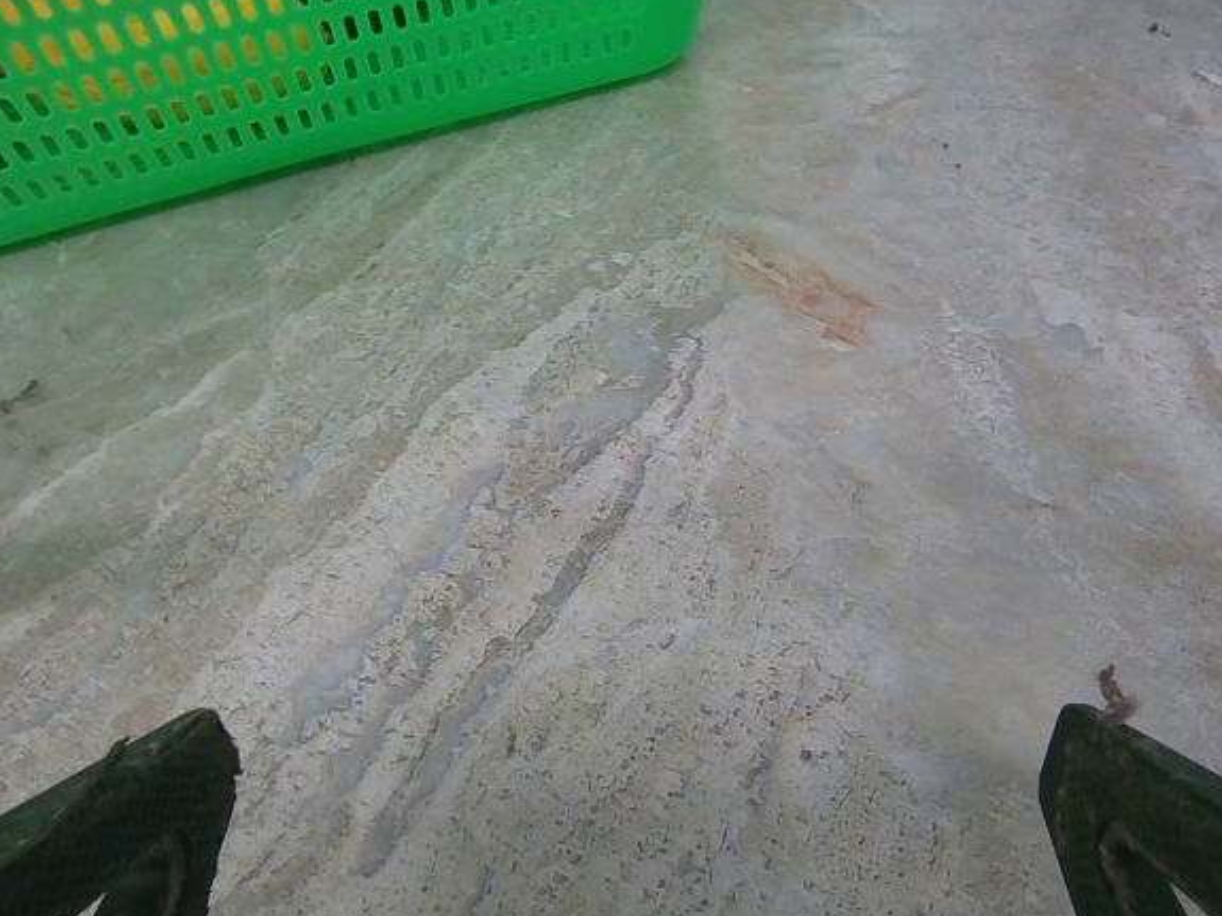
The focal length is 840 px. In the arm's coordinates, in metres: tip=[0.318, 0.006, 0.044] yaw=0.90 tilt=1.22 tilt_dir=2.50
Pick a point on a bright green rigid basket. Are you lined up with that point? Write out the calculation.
Bright green rigid basket: pixel (113, 77)
Spot straight below the gripper: (659, 862)
Gap right in the picture ≈ -0.144 m
Gap up in the picture ≈ 0.191 m
Picture right, in the arm's axes = (cos(yaw), sin(yaw)) = (cos(0.90), sin(0.90)) = (0.622, 0.783)
Picture up, in the arm's axes = (-sin(yaw), cos(yaw)) = (-0.783, 0.622)
Move = gap right × picture right + gap up × picture up = -0.144 × (0.622, 0.783) + 0.191 × (-0.783, 0.622) = (-0.239, 0.006) m
Target = tip + move = (0.318, 0.006) + (-0.239, 0.006) = (0.079, 0.012) m
Length of the move = √((-0.239)² + 0.006²) = 0.239 m
Lined up (within 0.02 m)? 0.239 ≥ 0.02, so no
